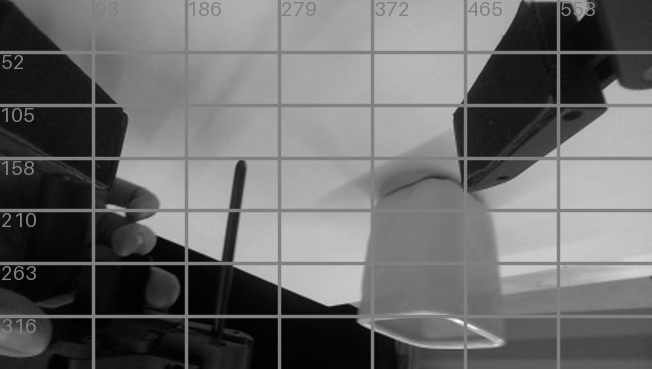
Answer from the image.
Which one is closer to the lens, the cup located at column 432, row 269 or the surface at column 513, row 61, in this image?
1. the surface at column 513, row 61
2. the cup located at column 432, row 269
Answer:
1
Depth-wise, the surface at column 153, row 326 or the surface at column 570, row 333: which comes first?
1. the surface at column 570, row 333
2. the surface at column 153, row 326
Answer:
2
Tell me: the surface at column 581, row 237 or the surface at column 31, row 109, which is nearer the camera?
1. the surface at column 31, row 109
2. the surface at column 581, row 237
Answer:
1
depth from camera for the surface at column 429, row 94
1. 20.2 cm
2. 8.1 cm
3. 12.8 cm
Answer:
1
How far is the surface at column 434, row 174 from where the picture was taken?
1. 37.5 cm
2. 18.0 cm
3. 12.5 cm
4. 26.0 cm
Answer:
4
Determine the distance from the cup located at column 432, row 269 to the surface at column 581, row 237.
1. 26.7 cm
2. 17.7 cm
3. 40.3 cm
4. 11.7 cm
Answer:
2
